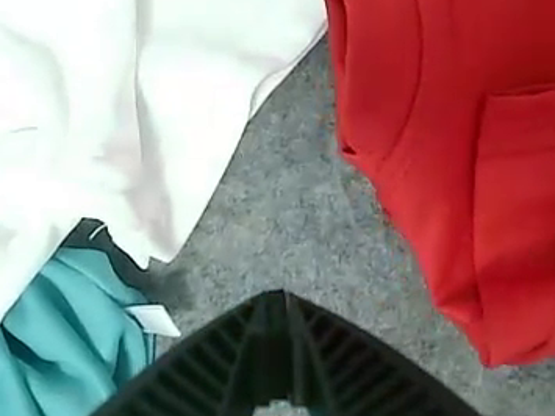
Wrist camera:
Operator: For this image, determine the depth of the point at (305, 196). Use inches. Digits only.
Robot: 8.0
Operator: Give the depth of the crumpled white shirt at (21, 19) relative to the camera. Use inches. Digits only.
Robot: 7.3
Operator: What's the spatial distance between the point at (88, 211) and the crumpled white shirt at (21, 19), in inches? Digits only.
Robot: 2.1
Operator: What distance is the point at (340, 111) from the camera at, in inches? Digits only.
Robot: 7.3
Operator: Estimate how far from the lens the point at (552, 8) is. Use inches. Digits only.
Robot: 7.1
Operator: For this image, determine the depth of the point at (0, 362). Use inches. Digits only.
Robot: 8.2
